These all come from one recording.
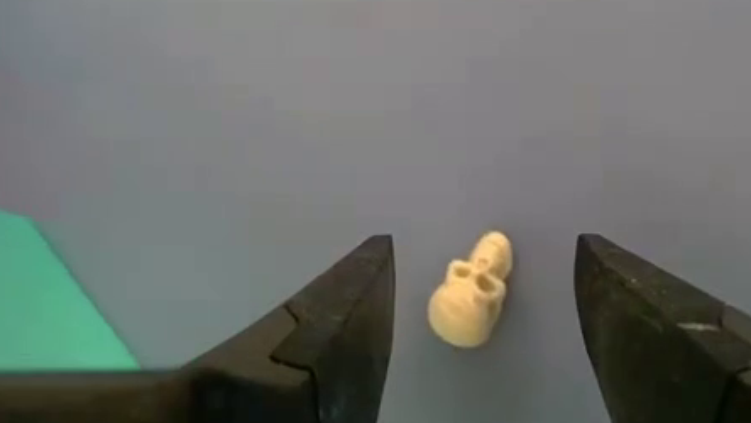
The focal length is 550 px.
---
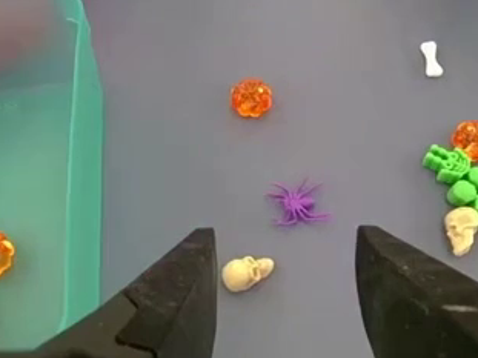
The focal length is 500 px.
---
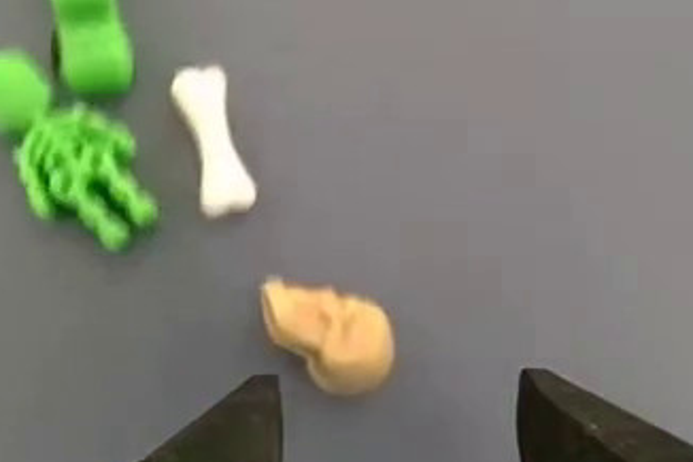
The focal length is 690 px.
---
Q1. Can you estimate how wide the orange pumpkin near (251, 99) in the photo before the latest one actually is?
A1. Approximately 2.4 centimeters.

